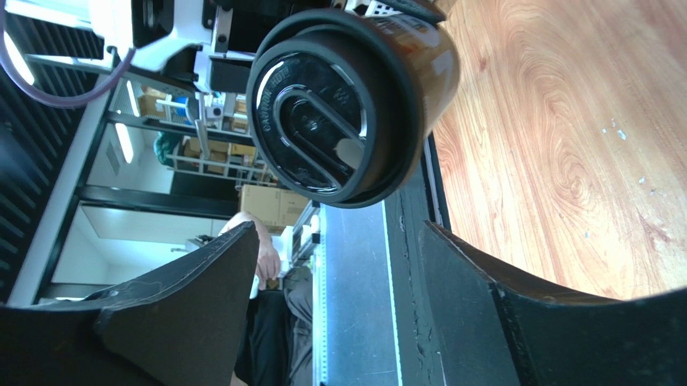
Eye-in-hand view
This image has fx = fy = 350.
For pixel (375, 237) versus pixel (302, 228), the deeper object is pixel (302, 228).
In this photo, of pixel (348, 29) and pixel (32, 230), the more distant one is pixel (32, 230).
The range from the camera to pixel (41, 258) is 134.6 in.
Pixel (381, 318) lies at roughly 22.4 in from the camera.
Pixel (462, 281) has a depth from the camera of 3.8 in.
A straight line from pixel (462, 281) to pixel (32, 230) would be 182.5 in long.
